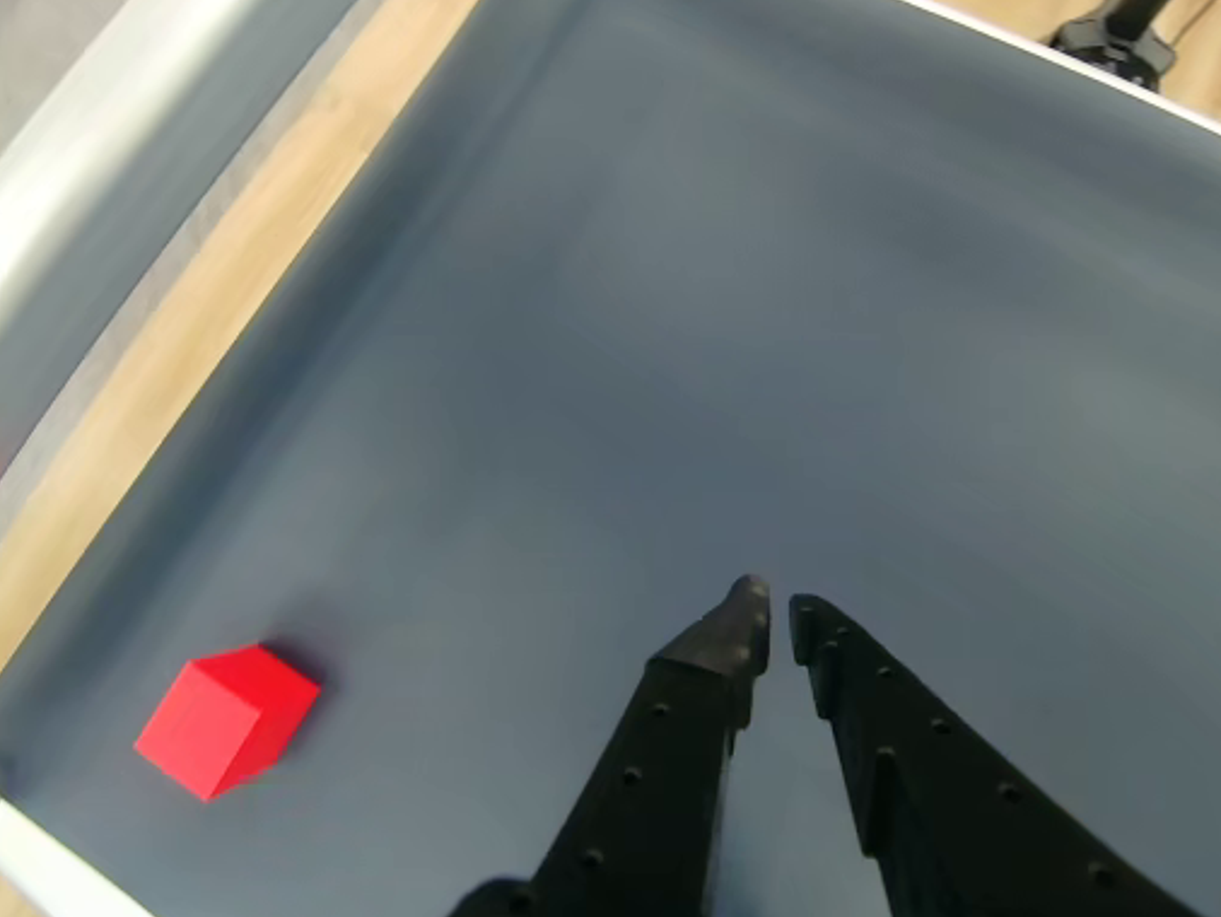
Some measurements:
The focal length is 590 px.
If you were aiming the camera, would you swing it left or right to put the shiny metal bar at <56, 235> dead centre?
(a) right (b) left
(b) left
If each object's y is its pixel distance from the top edge of the image, which is nearer zero, the shiny metal bar or the red cube at <232, 710>?
(a) the shiny metal bar (b) the red cube
(a) the shiny metal bar
